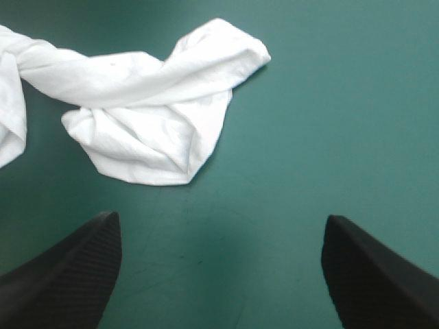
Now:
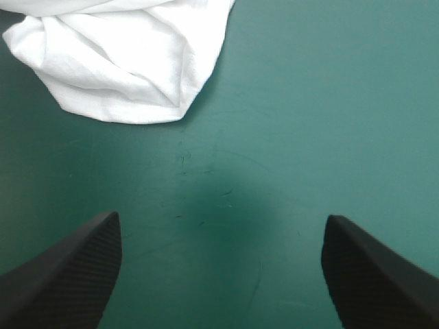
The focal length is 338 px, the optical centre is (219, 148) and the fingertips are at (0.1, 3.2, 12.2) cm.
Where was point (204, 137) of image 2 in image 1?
[204, 196]
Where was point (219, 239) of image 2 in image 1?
[212, 275]
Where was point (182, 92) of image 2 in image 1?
[190, 163]
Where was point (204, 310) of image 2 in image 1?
out of view
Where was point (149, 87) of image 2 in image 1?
[166, 159]
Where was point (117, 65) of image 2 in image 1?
[144, 143]
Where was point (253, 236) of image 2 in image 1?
[239, 273]
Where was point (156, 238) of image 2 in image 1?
[162, 274]
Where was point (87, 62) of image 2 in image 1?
[122, 141]
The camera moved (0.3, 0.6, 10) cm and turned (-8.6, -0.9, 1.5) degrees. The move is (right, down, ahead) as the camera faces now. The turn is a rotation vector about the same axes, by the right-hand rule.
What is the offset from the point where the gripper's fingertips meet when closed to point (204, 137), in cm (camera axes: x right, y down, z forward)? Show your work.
In image 1: (204, 196)
Lens distortion: small
Corrected for the turn = (204, 196) rotated by (8.6, 0.9, -1.5) degrees = (210, 145)
Shift in y = 145 − 137 = 8 px, too small to triangulate
Depth by eye ≈ 27.5 cm
Right of the camera = (x − centre x) × depth / focal length = (204 − 219) × 27.5 / 338 = -1.2 cm
Down from the camera = (y − centre y) × depth / focal length = (137 − 148) × 27.5 / 338 = -0.9 cm
Offset = (right, down, depth) − fingertips = (-1.2, -0.9, 27.5) − (0.1, 3.2, 12.2) = (-1.3, -4.1, 15.3) cm
Between the fingers? no
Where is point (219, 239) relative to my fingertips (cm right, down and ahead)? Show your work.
In image 1: (212, 275)
Lens distortion: small, but there's too little parallax to triangulate reliably
Depth by eye ≈ 26.7 cm
Right of the camera = (x − centre x) × depth / focal length = (219 − 219) × 26.7 / 338 = 0.0 cm
Down from the camera = (y − centre y) × depth / focal length = (239 − 148) × 26.7 / 338 = 7.2 cm
Offset = (right, down, depth) − fingertips = (0.0, 7.2, 26.7) − (0.1, 3.2, 12.2) = (-0.1, 4.0, 14.5) cm
Between the fingers? no
